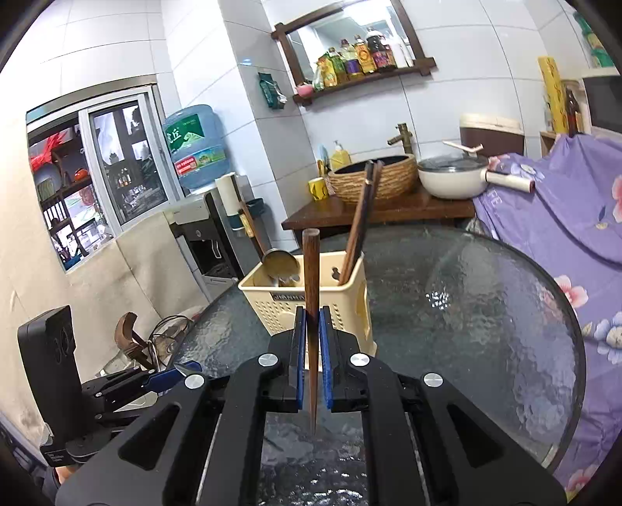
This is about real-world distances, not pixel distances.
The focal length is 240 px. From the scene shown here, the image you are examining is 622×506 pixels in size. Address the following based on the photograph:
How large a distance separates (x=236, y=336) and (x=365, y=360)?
0.42 m

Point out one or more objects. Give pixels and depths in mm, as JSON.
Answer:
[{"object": "brown chopstick", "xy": [311, 273], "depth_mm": 113}]

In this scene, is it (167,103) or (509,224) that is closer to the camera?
(509,224)

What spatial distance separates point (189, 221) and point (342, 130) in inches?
36.09

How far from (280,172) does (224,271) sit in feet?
1.81

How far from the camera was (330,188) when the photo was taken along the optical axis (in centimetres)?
123.4

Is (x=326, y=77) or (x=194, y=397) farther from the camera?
(x=326, y=77)

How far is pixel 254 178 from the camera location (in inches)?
43.15

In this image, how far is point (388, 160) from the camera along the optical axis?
3.491 ft

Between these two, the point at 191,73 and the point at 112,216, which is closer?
the point at 112,216

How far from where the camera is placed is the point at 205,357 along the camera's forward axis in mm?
404

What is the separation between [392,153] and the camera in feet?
3.64

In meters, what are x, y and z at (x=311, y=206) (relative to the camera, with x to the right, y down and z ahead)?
(0.003, -0.224, 1.179)

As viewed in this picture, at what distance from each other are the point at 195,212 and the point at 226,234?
0.18 meters

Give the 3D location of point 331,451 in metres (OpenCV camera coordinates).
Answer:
(0.024, 0.225, 0.200)

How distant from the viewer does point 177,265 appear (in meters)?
1.12

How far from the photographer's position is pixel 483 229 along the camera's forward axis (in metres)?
0.65

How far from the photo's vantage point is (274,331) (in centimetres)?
30.6
